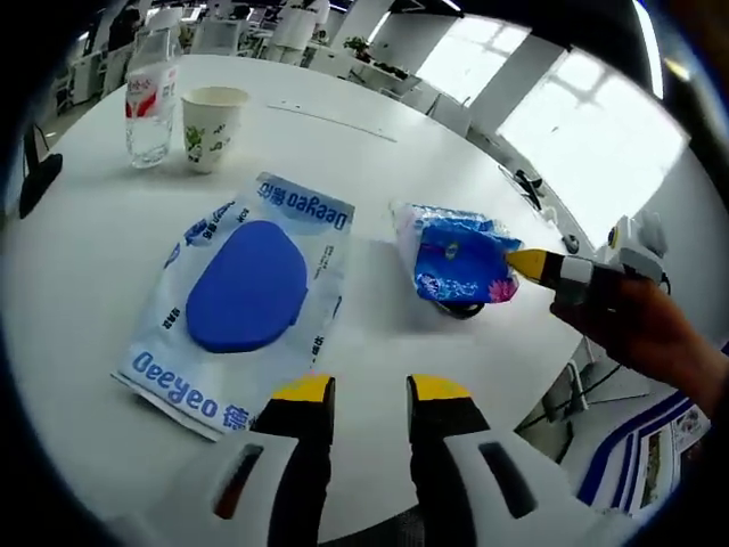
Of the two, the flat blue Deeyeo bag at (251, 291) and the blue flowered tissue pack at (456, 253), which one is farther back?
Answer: the blue flowered tissue pack
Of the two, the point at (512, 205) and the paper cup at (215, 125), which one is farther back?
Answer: the point at (512, 205)
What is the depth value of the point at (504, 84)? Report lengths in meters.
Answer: approximately 2.007 m
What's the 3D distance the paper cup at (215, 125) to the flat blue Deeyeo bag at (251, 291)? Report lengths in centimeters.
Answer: approximately 15.5 cm
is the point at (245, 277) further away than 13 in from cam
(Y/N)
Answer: N
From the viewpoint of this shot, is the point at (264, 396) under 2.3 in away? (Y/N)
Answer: N
